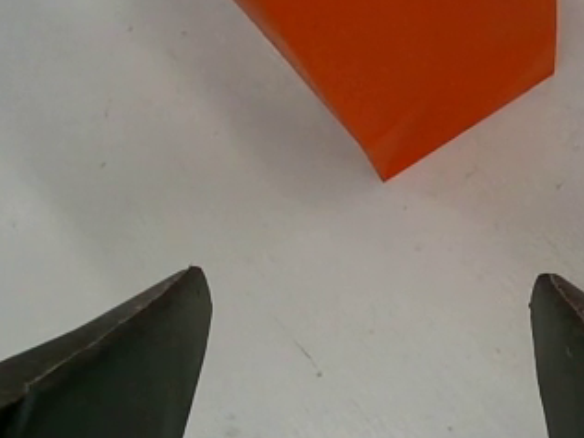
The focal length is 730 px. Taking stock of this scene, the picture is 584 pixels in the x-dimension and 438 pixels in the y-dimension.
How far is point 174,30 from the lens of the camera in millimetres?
461

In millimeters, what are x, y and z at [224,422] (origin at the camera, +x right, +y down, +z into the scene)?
(-34, 107, 391)

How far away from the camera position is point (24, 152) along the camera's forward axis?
47.4cm

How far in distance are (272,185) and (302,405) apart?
0.399ft

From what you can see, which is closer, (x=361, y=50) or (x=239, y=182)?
(x=361, y=50)

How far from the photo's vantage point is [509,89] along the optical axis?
36.8cm

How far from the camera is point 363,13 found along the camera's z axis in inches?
10.14

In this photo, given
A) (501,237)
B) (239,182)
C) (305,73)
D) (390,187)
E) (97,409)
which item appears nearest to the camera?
(97,409)

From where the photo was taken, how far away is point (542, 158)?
36.8cm

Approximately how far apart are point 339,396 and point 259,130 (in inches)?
6.20

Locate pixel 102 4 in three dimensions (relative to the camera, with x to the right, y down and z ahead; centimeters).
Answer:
(-12.0, -13.8, 48.4)

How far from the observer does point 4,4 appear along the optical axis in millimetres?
510

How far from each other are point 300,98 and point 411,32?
0.14 metres

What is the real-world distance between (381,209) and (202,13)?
0.17 meters

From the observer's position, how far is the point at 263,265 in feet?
1.33

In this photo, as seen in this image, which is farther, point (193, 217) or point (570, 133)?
point (193, 217)

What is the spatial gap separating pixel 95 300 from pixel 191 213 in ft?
0.24

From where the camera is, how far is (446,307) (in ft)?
1.20

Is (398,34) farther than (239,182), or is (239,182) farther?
(239,182)

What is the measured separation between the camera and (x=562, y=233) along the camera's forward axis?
356mm

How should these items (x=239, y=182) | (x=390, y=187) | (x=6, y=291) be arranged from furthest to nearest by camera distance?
(x=6, y=291) → (x=239, y=182) → (x=390, y=187)

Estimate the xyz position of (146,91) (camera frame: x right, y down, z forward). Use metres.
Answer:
(-0.087, -0.078, 0.457)

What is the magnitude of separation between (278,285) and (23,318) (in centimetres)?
15.6
